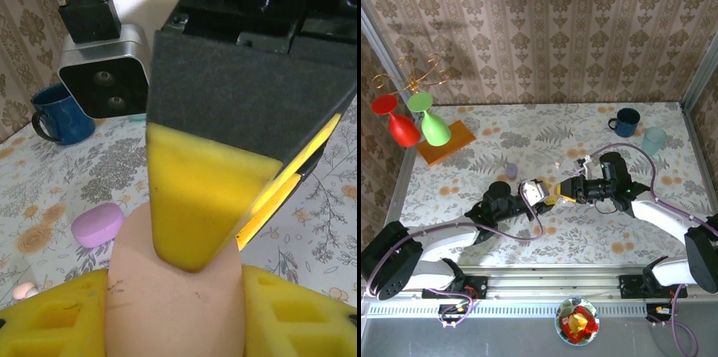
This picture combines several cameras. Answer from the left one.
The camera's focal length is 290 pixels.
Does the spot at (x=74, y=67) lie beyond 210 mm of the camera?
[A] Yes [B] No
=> B
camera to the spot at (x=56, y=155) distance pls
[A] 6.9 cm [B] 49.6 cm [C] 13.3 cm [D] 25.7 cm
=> B
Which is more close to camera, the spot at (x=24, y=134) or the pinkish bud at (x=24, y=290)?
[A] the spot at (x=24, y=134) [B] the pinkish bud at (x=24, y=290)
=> B
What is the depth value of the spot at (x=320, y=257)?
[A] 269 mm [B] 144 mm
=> A
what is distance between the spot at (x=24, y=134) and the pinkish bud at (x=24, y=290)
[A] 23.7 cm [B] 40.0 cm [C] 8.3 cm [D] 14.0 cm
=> B
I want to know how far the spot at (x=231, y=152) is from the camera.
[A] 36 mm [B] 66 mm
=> B
